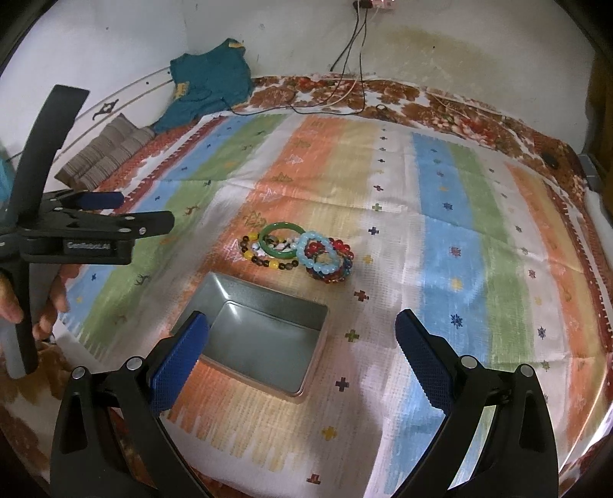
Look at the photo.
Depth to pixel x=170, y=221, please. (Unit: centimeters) Around 16.0 centimeters.
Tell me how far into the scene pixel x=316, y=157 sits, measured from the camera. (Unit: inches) Around 19.5 inches.
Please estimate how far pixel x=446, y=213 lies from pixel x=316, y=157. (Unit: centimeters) Around 29.8 centimeters.
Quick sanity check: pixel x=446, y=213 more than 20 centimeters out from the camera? Yep.
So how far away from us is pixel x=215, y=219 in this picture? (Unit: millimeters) Around 386 millimeters.
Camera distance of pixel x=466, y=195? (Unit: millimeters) Around 409 millimeters.
